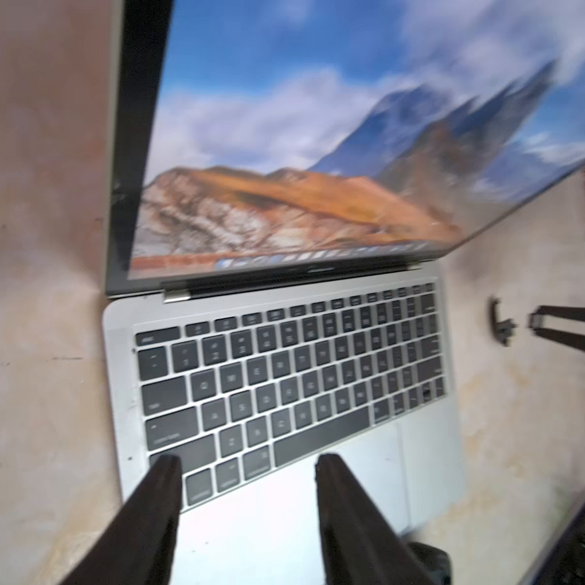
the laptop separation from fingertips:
10.5 centimetres.
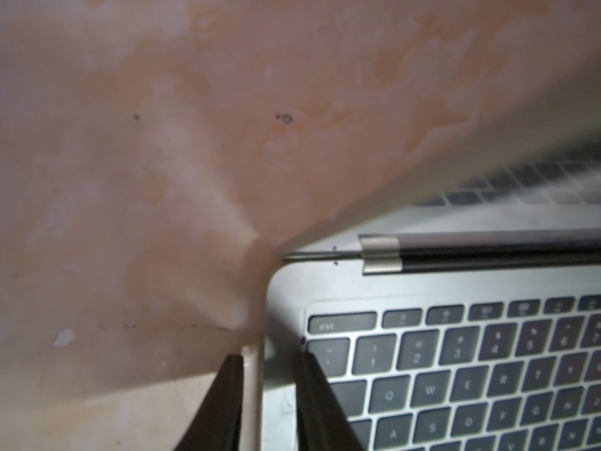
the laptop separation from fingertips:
7.8 centimetres.
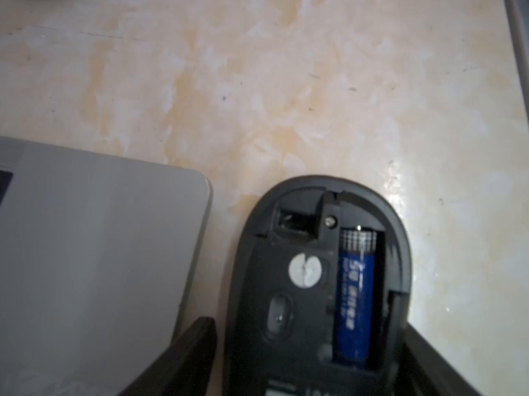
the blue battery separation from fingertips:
3.3 centimetres.
